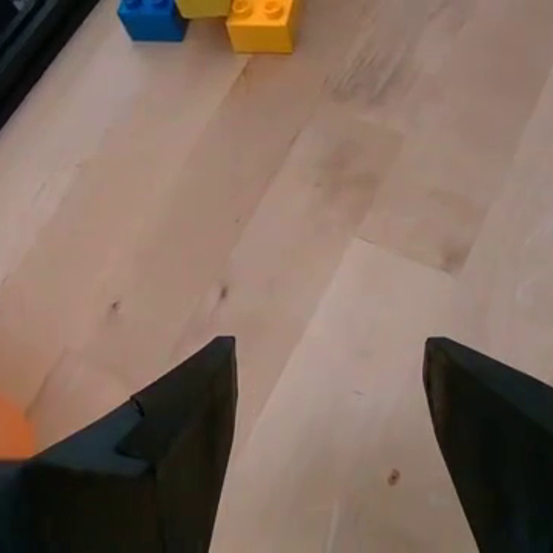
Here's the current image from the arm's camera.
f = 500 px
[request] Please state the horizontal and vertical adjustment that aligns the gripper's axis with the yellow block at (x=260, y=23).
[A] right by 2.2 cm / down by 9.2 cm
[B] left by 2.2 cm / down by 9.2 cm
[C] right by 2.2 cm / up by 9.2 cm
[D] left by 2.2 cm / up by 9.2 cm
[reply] D
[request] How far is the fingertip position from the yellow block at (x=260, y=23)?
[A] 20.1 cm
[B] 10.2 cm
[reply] A
